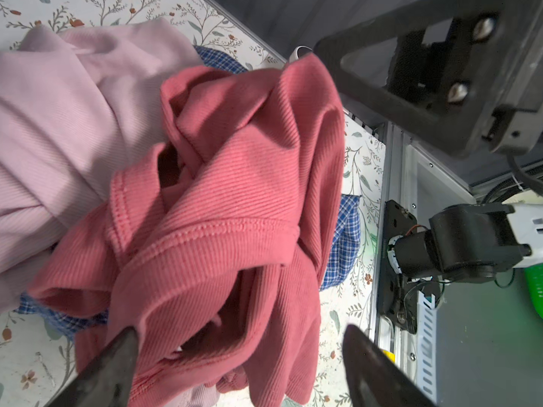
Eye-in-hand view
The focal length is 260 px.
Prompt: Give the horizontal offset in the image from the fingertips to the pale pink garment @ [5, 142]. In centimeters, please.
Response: left: 10.9

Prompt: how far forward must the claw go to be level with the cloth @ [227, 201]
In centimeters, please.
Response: 3.3

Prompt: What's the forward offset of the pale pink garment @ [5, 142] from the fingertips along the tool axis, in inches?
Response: 2.3

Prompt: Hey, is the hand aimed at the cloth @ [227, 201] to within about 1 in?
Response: no

